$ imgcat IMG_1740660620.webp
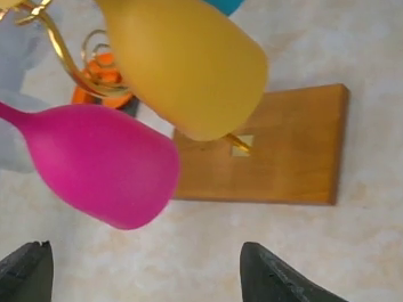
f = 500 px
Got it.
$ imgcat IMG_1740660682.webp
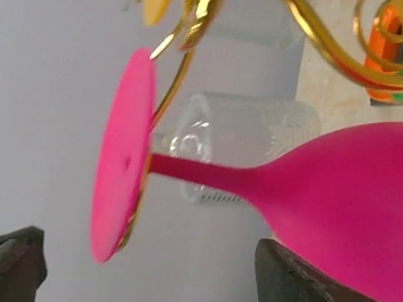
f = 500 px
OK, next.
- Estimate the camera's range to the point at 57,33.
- 77.5 cm
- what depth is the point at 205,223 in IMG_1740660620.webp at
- 56.6 cm
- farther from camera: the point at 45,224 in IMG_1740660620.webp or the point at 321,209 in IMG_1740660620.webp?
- the point at 45,224 in IMG_1740660620.webp
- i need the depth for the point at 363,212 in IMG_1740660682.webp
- 17.9 cm
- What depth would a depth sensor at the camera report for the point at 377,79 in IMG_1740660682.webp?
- 23.5 cm
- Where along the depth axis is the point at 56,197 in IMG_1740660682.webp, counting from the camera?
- 77.3 cm
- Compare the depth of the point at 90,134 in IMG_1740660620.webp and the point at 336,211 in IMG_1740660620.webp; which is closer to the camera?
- the point at 90,134 in IMG_1740660620.webp
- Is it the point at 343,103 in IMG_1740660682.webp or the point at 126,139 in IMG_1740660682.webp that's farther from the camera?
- the point at 343,103 in IMG_1740660682.webp
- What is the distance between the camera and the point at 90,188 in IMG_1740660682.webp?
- 78.9 cm
